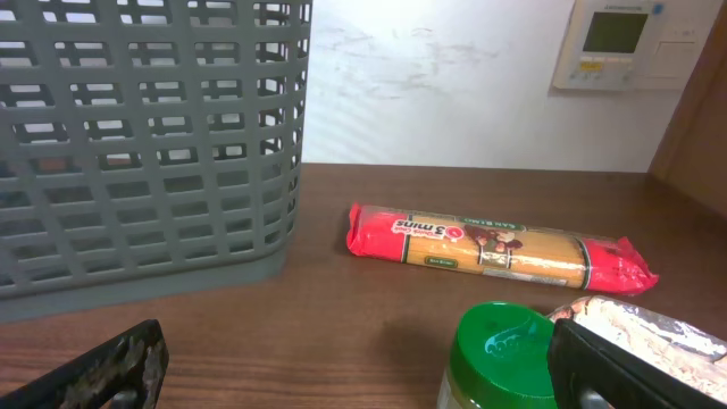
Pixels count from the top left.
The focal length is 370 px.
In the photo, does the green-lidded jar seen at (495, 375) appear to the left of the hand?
No.
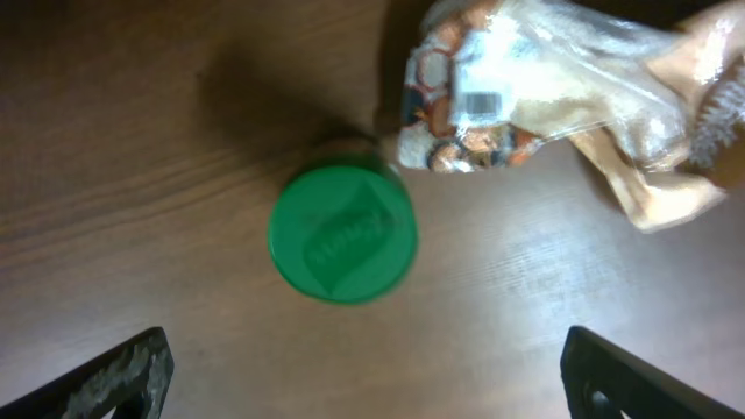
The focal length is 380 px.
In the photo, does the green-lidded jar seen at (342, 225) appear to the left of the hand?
Yes.
